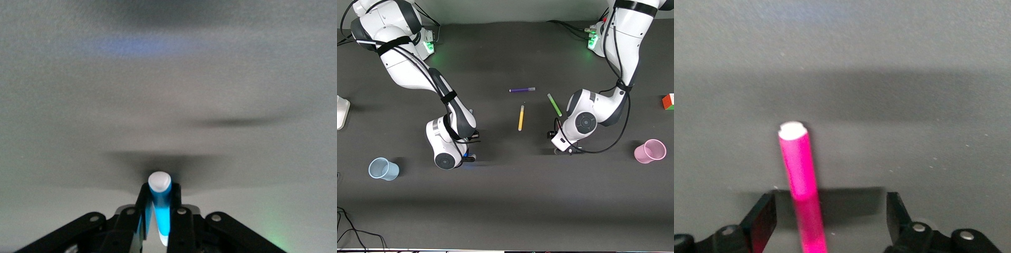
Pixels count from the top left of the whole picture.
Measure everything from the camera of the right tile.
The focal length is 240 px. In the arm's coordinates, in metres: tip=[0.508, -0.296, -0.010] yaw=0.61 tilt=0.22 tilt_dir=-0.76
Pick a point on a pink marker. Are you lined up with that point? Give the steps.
Pink marker: pixel (799, 184)
Spot straight below the gripper: (831, 212)
Offset right in the image: about -0.017 m
Offset up in the image: about 0.033 m
Image right, in the arm's axes = (cos(yaw), sin(yaw)) = (cos(0.61), sin(0.61)) = (0.820, 0.573)
Image up, in the arm's axes = (-sin(yaw), cos(yaw)) = (-0.573, 0.820)
Move = offset right * image right + offset up * image up = -0.017 * (0.820, 0.573) + 0.033 * (-0.573, 0.820) = (-0.033, 0.017) m
Target = tip + move = (0.508, -0.296) + (-0.033, 0.017) = (0.475, -0.279) m
Distance to move = sqrt((-0.033)^2 + 0.017^2) = 0.037 m
Lined up (within 0.02 m)? 0.037 >= 0.02, so no
